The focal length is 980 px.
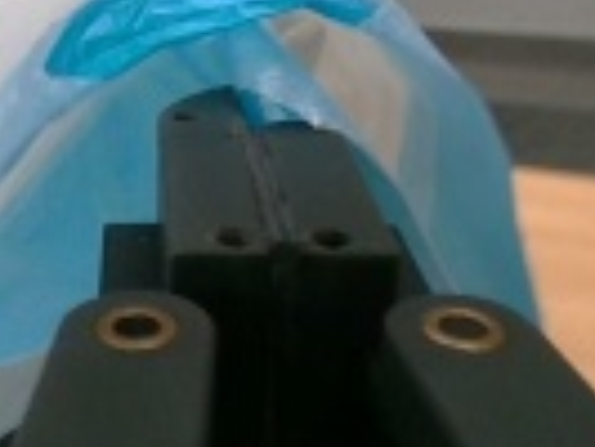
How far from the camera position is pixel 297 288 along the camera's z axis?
81 mm

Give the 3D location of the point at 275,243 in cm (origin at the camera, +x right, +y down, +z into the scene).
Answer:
(-0.2, 0.2, 8.2)

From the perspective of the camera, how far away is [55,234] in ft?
0.512

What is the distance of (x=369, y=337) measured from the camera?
8.3 cm

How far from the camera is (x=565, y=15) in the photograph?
6.037 feet

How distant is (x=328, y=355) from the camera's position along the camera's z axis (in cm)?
8.3

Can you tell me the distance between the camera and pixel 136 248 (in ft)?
0.304

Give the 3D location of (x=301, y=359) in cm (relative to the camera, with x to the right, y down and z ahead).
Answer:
(0.0, 1.1, 8.3)

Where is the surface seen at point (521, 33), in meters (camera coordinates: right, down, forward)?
(0.417, -0.365, 1.896)

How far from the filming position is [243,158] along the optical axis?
0.102 metres

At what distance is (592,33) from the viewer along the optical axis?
1843 millimetres

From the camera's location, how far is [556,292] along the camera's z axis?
0.464 metres
